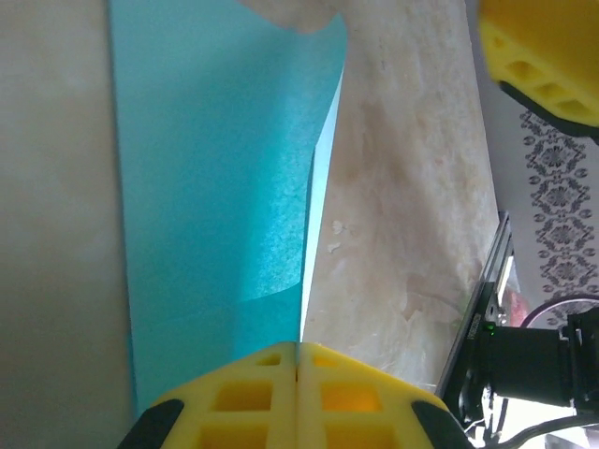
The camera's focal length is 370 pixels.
The surface at (460,282) and the surface at (445,398) differ in depth, and the closer of them is the surface at (445,398).
The real-world distance between the surface at (511,172) and the surface at (445,398) is approximately forty-one centimetres.
The depth of the surface at (511,172) exceeds that of the surface at (64,132) by forty-seven centimetres.
The surface at (245,68) is at a depth of thirteen centimetres.
